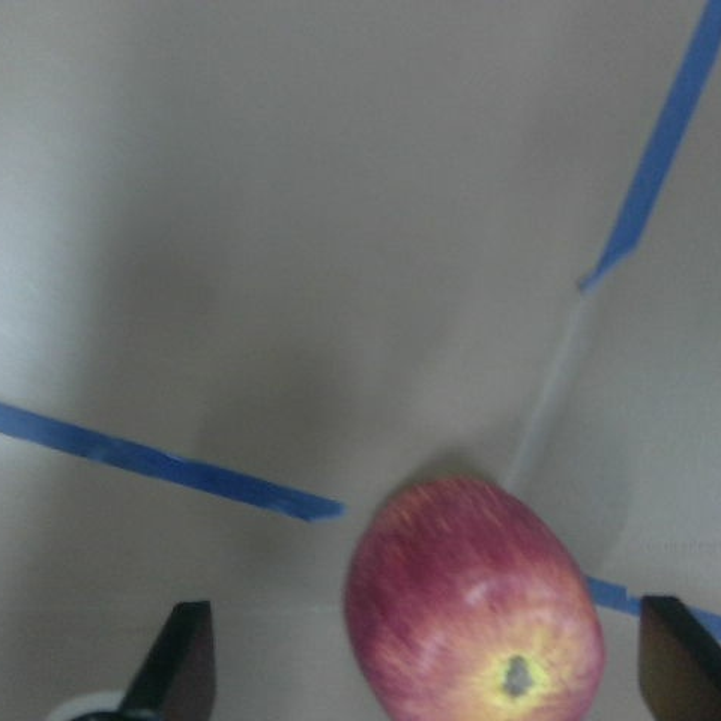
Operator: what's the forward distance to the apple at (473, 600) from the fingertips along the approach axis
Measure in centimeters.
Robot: 3.2 cm
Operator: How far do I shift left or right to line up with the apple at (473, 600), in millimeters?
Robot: right: 17 mm
